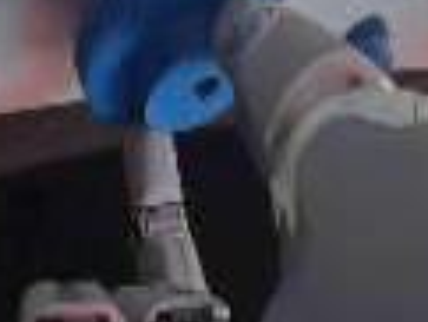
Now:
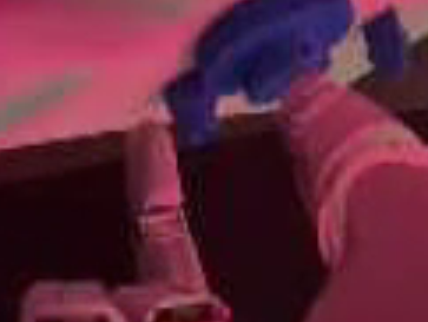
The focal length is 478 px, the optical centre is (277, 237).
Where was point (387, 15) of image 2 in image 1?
out of view
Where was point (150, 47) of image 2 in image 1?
out of view
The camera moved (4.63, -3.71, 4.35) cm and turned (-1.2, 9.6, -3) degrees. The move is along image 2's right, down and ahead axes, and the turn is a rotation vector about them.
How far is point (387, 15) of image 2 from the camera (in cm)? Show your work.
In image 1: out of view, so can't triangulate
Depth ≈ 21.5 cm
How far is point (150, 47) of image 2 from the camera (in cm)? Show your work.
In image 1: out of view, so can't triangulate
Depth ≈ 15.2 cm
